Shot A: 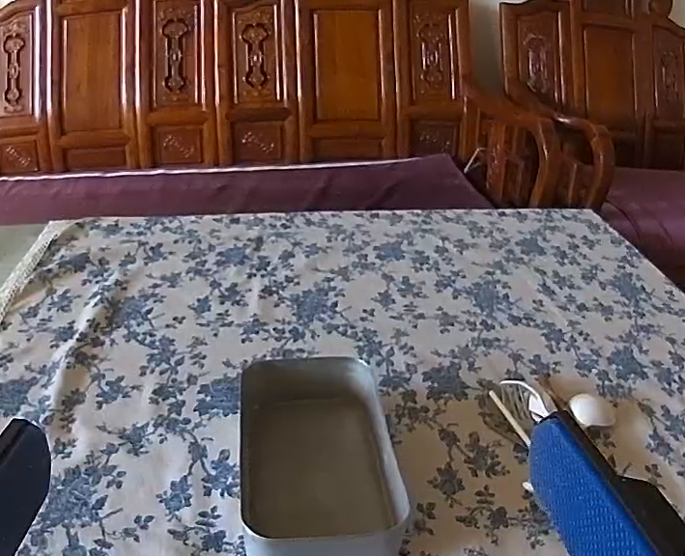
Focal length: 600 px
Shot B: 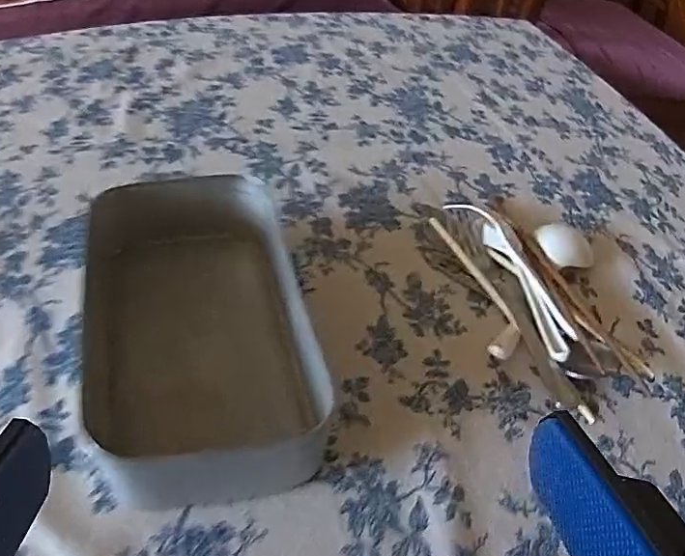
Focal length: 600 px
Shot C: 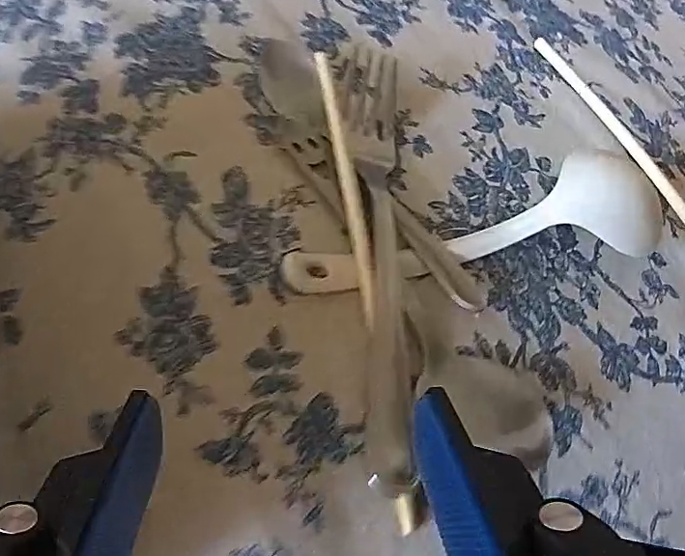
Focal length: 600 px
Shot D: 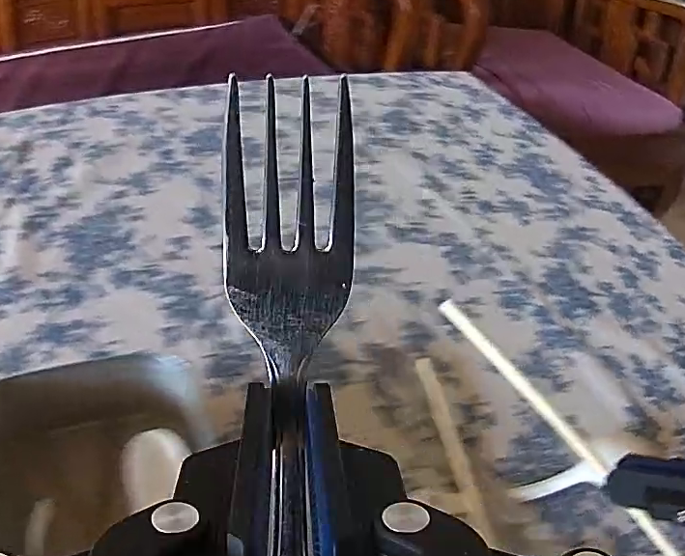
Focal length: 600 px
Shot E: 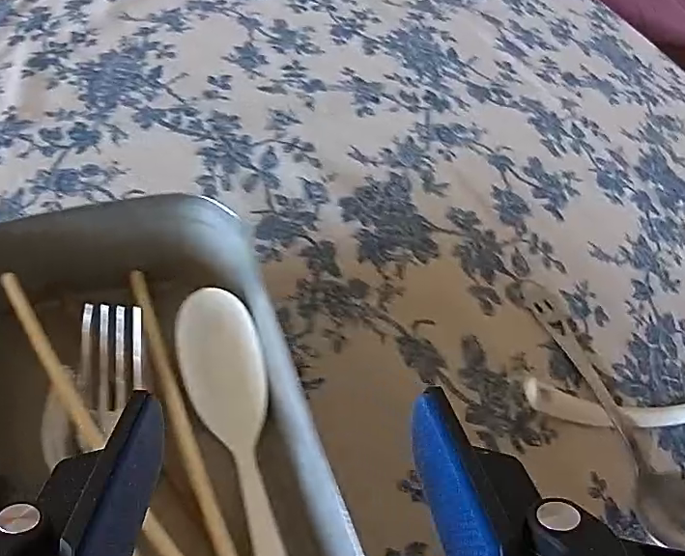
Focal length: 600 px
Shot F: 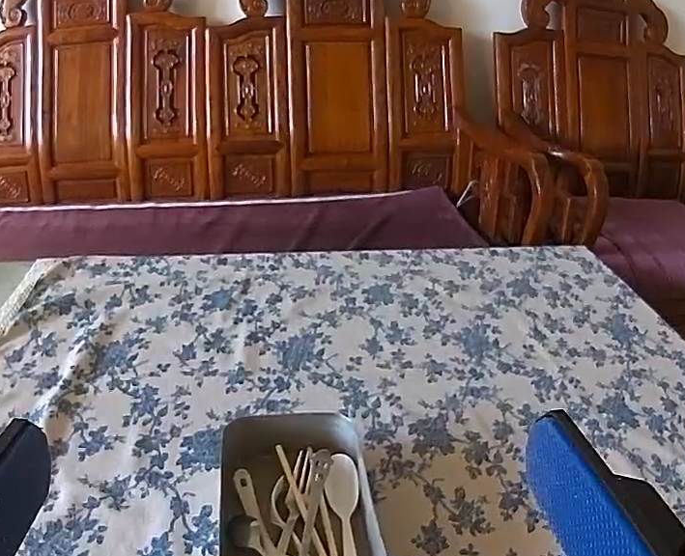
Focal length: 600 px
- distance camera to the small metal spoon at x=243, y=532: 47 centimetres
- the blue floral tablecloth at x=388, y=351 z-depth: 74 centimetres
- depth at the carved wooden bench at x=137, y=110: 151 centimetres
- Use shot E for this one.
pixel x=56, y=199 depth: 29 centimetres
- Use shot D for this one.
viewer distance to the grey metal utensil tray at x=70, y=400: 31 centimetres
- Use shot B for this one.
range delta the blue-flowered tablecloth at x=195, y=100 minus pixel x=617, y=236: 9 centimetres
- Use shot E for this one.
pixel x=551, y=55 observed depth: 49 centimetres
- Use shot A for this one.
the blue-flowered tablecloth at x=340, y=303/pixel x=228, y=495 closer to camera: Pixel x=228, y=495
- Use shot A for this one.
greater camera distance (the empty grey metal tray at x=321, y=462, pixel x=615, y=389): Pixel x=615, y=389
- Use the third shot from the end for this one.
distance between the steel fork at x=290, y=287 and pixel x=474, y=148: 57 centimetres
